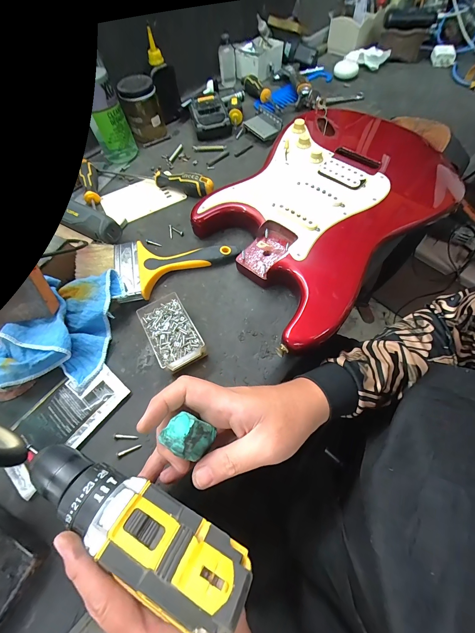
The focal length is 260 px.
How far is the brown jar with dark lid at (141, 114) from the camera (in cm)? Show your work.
Endpoints: (131, 75), (151, 144)
Actual size ≈ 14.7 cm
Size in pixels = √((151 - 131)² + (144 - 75)²) = 72 px
Depth = focal length × actual size / size in pixels = 260 × 14.7 / 72 = 53.1 cm
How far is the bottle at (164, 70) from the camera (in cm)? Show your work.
Endpoints: (147, 24), (176, 120)
Actual size ≈ 20.5 cm
Size in pixels = √((176 - 147)² + (120 - 24)²) = 100 px
Depth = focal length × actual size / size in pixels = 260 × 20.5 / 100 = 53.3 cm
